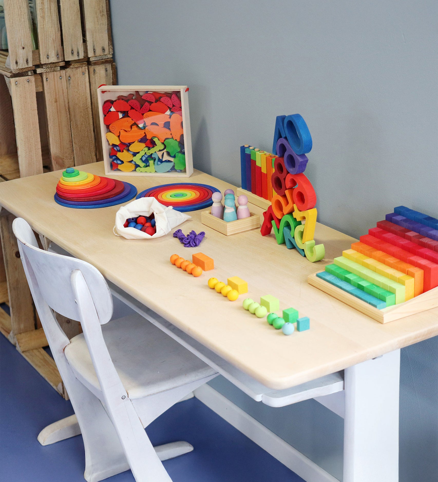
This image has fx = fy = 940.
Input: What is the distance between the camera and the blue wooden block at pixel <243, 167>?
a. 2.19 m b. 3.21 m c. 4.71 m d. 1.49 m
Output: a
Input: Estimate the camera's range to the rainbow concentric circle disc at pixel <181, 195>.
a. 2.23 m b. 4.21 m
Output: a
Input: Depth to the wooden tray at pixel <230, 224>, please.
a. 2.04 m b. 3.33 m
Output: a
